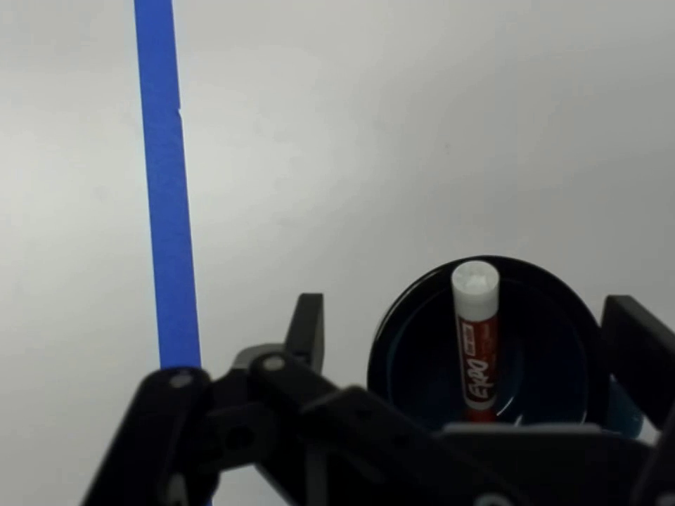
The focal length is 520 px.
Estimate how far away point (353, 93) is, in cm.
32.1
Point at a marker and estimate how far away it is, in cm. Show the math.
Location: (476, 337)
Endpoints: (458, 341), (497, 341)
Size in the image = 497 - 458 = 39 px
Real size ≈ 1.7 cm
Depth = focal length × real size / size in the image = 520 × 1.7 / 39 = 22.7 cm
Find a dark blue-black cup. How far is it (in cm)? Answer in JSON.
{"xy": [547, 278], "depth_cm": 22.3}
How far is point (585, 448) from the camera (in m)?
0.092
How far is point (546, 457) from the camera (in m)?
0.089
